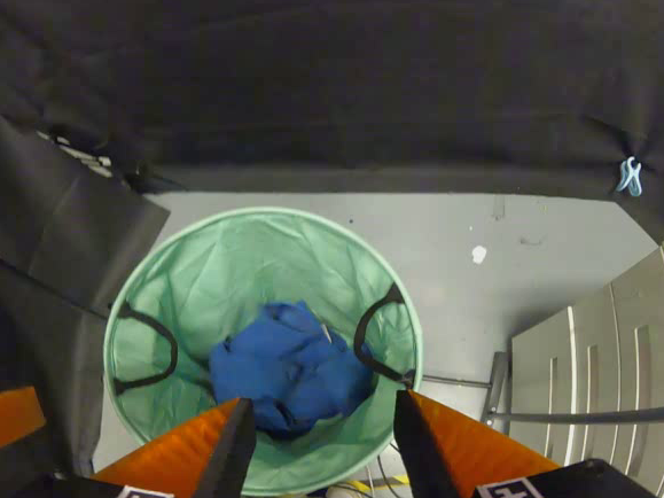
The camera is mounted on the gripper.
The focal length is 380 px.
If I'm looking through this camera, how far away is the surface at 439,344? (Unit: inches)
35.2 inches
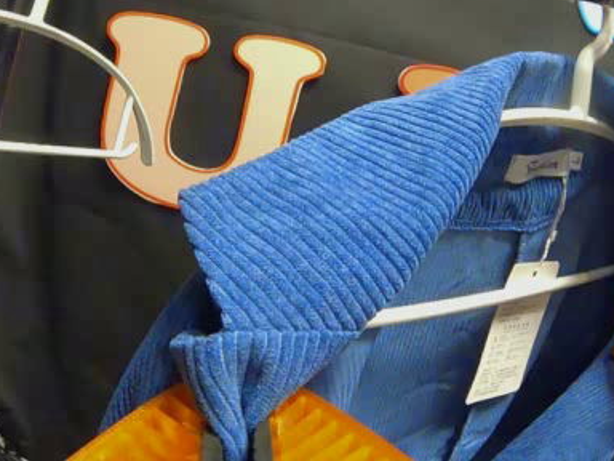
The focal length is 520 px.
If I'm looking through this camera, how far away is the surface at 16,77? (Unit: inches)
26.9 inches
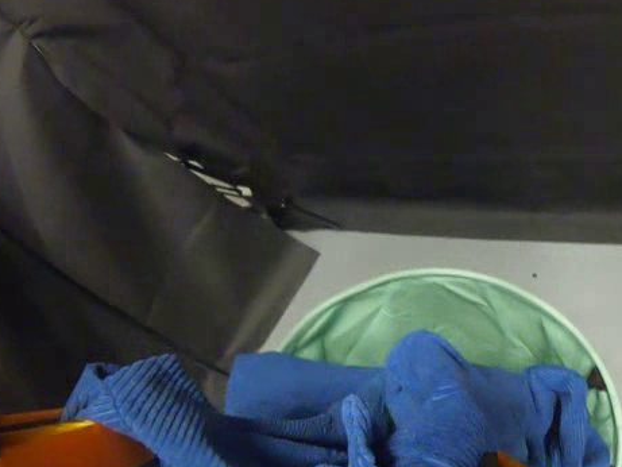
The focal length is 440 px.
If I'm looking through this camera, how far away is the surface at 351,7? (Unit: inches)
23.2 inches
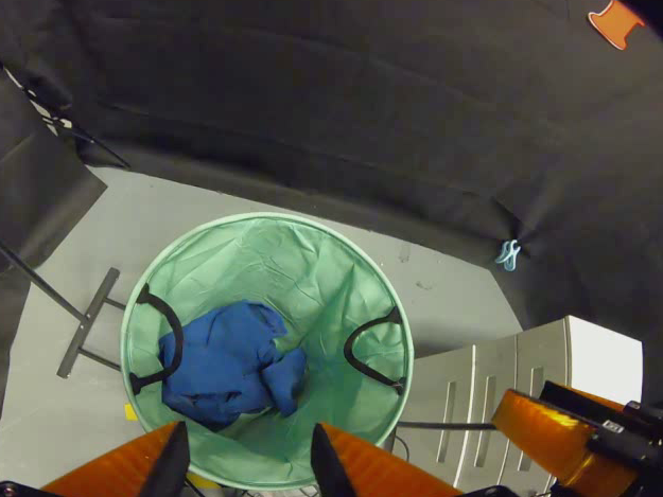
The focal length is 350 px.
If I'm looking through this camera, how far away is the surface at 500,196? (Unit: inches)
24.8 inches
